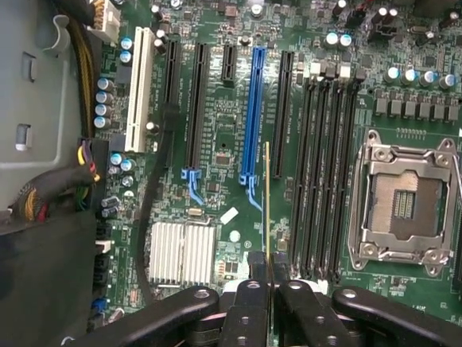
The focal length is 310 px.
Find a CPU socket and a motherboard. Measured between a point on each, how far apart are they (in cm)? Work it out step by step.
CPU socket: pixel (405, 185), depth ~ 22.7 cm
Motherboard: pixel (324, 123), depth ~ 22.6 cm
Offset in the image plane ~ 7.5 cm
Depth offset = 22.7 - 22.6 = 0.1 cm
Distance = sqrt(offset in the image plane**2 + depth offset**2) = sqrt(7.5**2 + 0.1**2) = 7.5 cm
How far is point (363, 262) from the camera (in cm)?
23.0
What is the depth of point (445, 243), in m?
0.23
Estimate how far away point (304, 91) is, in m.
0.23
